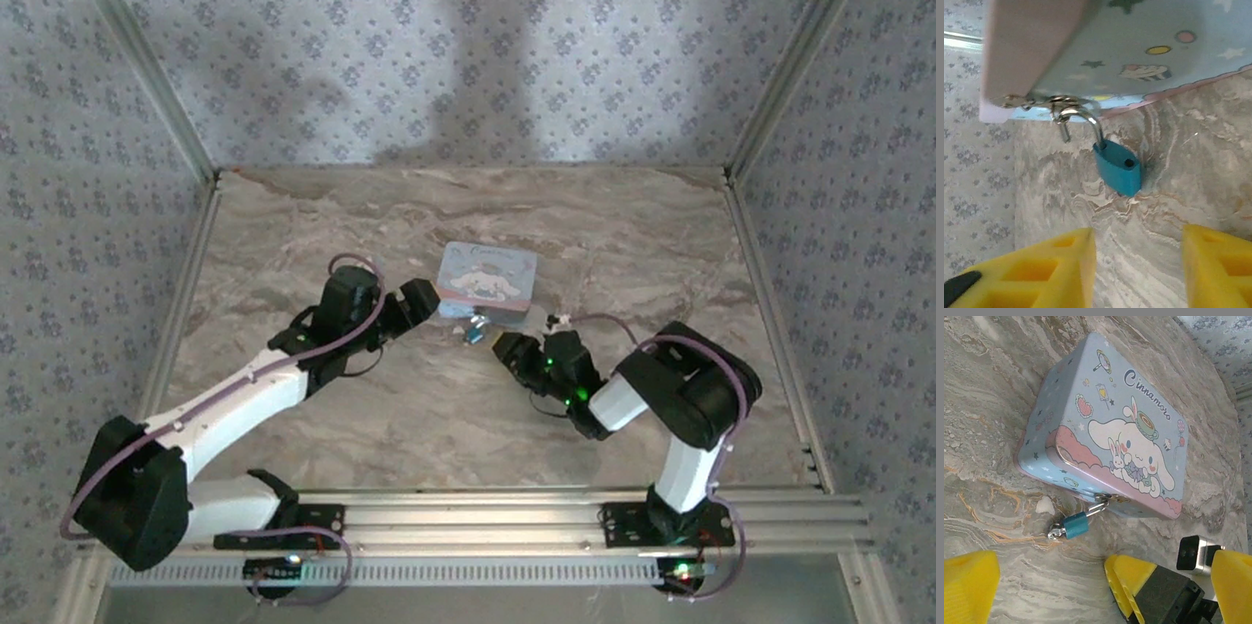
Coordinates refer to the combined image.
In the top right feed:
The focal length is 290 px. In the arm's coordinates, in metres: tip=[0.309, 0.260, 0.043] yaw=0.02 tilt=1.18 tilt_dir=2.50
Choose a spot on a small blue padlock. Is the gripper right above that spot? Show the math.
Small blue padlock: at (1118, 167)
Spot straight below the gripper: (1205, 232)
Gap right in the picture ≈ -0.034 m
Gap up in the picture ≈ 0.026 m
Picture right, in the arm's axes = (cos(yaw), sin(yaw)) = (cos(0.02), sin(0.02)) = (1.000, 0.020)
Picture up, in the arm's axes = (-sin(yaw), cos(yaw)) = (-0.020, 1.000)
Move = gap right × picture right + gap up × picture up = -0.034 × (1.000, 0.020) + 0.026 × (-0.020, 1.000) = (-0.035, 0.025) m
New position = tip + move = (0.309, 0.260) + (-0.035, 0.025) = (0.274, 0.285) m
Length of the move = √((-0.035)² + 0.025²) = 0.043 m
Lined up (within 0.02 m)? 0.043 ≥ 0.02, so no
